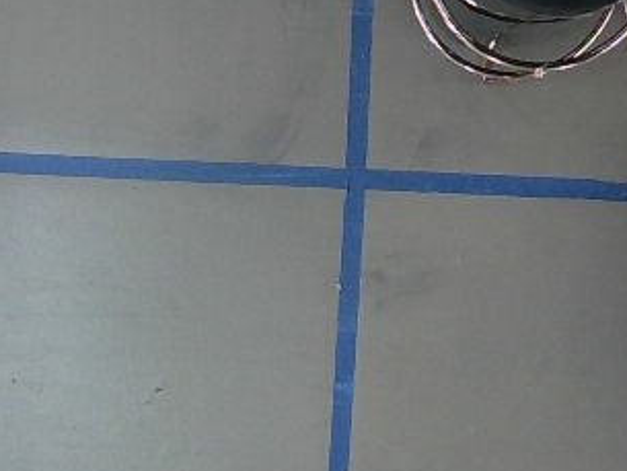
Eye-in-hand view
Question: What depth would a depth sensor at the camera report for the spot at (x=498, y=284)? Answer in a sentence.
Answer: The scene depth at the spot at (x=498, y=284) is 46.2 centimeters.

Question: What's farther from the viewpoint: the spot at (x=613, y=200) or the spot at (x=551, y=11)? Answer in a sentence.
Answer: Comparing how far the spot at (x=613, y=200) and the spot at (x=551, y=11) are from the camera, the farther is the spot at (x=613, y=200).

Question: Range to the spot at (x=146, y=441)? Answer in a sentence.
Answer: The camera's distance to the spot at (x=146, y=441) comes out to 47.9 centimeters.

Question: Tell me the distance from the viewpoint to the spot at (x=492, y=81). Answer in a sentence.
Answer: Along the camera's viewing axis, the spot at (x=492, y=81) is 45.0 centimeters out.

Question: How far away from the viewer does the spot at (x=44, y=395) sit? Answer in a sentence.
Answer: Along the camera's viewing axis, the spot at (x=44, y=395) is 47.9 centimeters out.

